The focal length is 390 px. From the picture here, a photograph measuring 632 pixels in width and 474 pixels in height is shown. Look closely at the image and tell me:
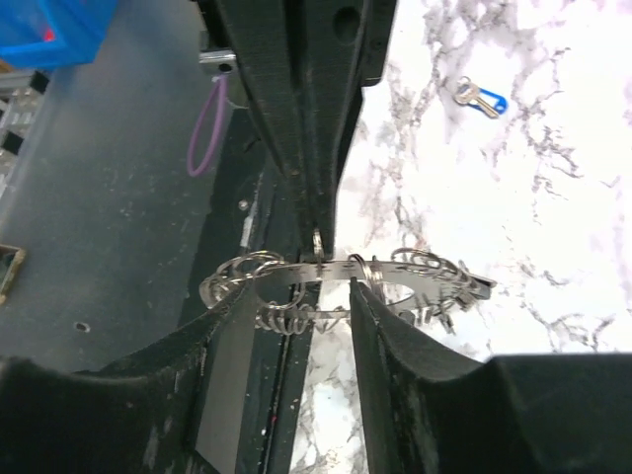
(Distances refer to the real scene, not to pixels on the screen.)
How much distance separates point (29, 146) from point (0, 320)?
0.916 feet

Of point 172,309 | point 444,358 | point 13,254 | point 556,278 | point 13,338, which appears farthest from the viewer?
point 13,254

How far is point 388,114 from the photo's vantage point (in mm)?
431

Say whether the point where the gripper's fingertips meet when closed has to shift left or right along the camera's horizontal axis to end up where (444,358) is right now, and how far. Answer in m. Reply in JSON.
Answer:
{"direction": "right", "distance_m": 0.031}

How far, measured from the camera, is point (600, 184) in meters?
0.340

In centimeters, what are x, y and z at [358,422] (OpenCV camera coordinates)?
(3.5, 16.0, 33.7)

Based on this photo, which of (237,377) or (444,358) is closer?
(444,358)

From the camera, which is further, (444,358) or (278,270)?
(278,270)

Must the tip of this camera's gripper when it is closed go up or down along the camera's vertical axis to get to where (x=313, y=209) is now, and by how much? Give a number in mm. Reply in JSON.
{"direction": "up", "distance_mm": 30}

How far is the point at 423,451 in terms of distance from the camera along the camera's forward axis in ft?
0.183

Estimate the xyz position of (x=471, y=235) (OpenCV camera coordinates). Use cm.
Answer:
(14.2, -0.3, 36.0)

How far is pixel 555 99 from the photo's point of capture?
1.241ft

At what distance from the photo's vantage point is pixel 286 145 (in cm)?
12.7

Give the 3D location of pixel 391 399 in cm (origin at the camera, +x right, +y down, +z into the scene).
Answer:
(1.2, 2.7, 6.5)

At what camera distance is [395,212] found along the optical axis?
39.0 cm

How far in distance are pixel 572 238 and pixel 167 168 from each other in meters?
0.459

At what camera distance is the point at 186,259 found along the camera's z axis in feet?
1.465

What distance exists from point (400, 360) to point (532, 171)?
353 mm

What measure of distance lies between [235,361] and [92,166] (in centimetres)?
55.6

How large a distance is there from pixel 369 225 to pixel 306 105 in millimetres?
278

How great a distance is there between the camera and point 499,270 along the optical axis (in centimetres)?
34.3

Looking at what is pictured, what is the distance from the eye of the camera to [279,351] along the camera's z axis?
1.252 ft

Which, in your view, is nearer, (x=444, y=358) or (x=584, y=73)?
(x=444, y=358)

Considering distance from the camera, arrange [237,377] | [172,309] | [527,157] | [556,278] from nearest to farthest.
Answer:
[237,377] → [556,278] → [527,157] → [172,309]

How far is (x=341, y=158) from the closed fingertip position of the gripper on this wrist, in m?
0.055

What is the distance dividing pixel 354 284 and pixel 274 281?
0.118ft

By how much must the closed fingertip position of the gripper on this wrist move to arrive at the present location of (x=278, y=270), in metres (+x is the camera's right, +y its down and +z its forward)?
(-0.010, -0.007, 0.006)
